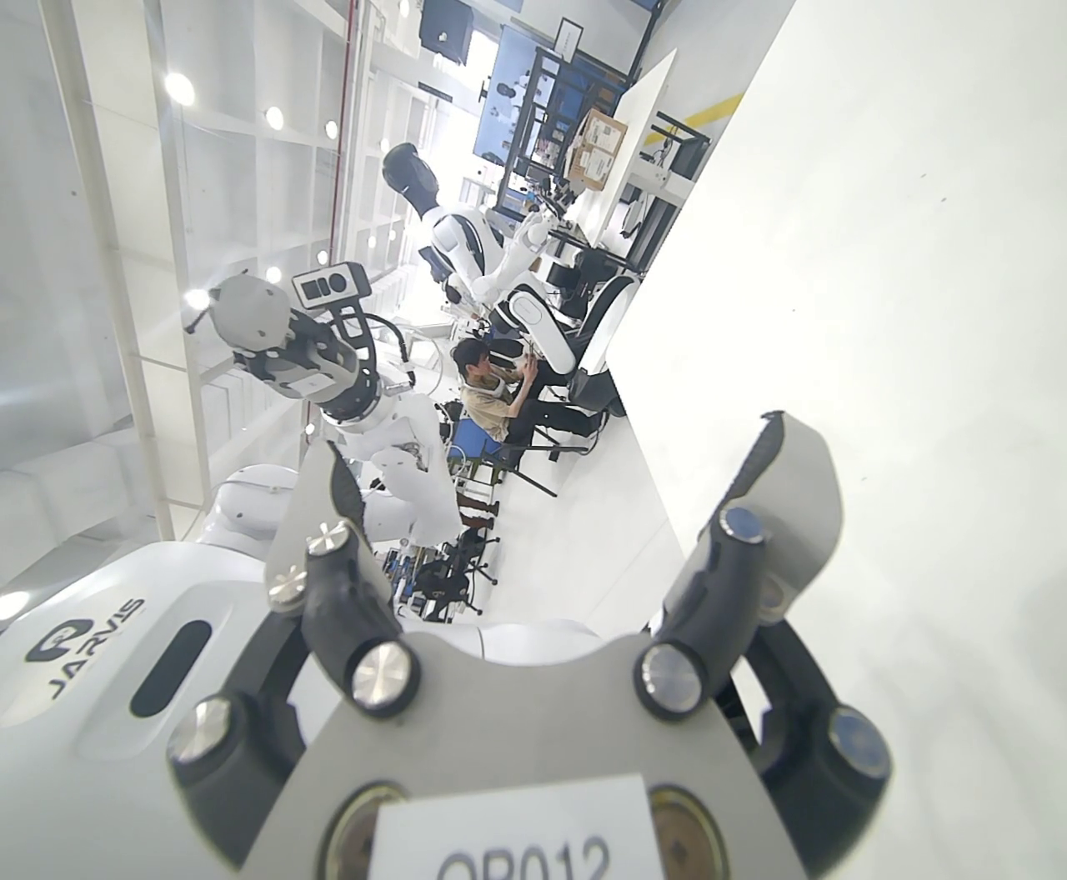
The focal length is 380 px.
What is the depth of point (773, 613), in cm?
7.7
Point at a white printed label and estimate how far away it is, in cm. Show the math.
Pixel: (590, 829)
Edges: (376, 827), (653, 827)
Apparent size = 653 - 376 = 277 px
Physical size ≈ 3.2 cm
Depth = focal length × physical size / apparent size = 380 × 3.2 / 277 = 4.4 cm
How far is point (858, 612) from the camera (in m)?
0.185
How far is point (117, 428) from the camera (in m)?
3.186
